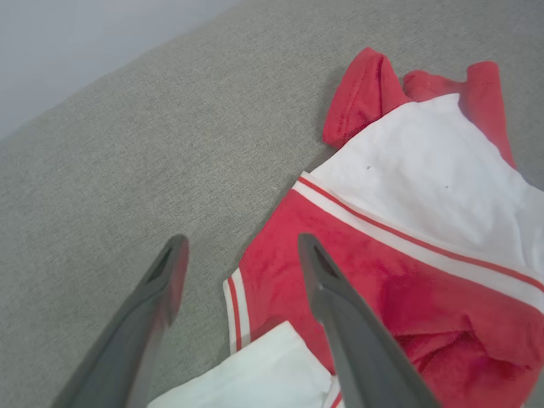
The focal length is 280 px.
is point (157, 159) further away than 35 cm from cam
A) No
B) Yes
A) No
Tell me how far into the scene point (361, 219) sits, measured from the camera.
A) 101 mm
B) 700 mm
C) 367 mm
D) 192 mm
D) 192 mm
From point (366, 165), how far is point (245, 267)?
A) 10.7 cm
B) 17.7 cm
A) 10.7 cm
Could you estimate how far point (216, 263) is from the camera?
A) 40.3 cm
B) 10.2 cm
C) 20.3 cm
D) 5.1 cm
C) 20.3 cm
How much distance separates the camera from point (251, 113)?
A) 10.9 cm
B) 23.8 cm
B) 23.8 cm
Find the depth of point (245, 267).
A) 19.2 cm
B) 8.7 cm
A) 19.2 cm
